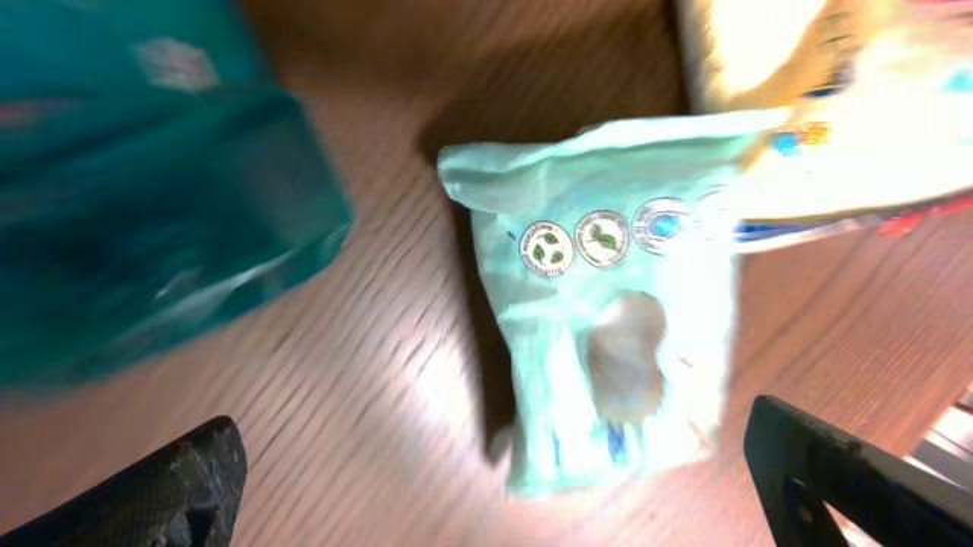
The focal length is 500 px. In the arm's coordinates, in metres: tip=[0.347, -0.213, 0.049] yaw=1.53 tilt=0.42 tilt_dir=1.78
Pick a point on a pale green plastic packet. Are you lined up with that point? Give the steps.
Pale green plastic packet: at (608, 335)
Where the gripper would land: (400, 326)
Gap right in the image ≈ 0.050 m
Gap up in the image ≈ 0.003 m
Image right, in the arm's axes = (cos(yaw), sin(yaw)) = (cos(1.53), sin(1.53)) = (0.041, 0.999)
Image up, in the arm's axes = (-sin(yaw), cos(yaw)) = (-0.999, 0.041)
Move = gap right × image right + gap up × image up = 0.050 × (0.041, 0.999) + 0.003 × (-0.999, 0.041) = (-0.001, 0.050) m
New position = tip + move = (0.347, -0.213) + (-0.001, 0.050) = (0.346, -0.163) m
Length of the move = √((-0.001)² + 0.050²) = 0.050 m
Lined up (within 0.02 m)? 0.050 ≥ 0.02, so no
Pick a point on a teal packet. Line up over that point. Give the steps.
Teal packet: at (137, 230)
Where the gripper would land: (400, 326)
Gap right in the image ≈ -0.055 m
Gap up in the image ≈ 0.042 m
Image right, in the arm's axes = (cos(yaw), sin(yaw)) = (cos(1.53), sin(1.53)) = (0.041, 0.999)
Image up, in the arm's axes = (-sin(yaw), cos(yaw)) = (-0.999, 0.041)
Move = gap right × image right + gap up × image up = -0.055 × (0.041, 0.999) + 0.042 × (-0.999, 0.041) = (-0.044, -0.053) m
New position = tip + move = (0.347, -0.213) + (-0.044, -0.053) = (0.303, -0.266) m
Length of the move = √((-0.044)² + (-0.053)²) = 0.069 m
Already lined up (within 0.02 m)? 0.069 ≥ 0.02, so no
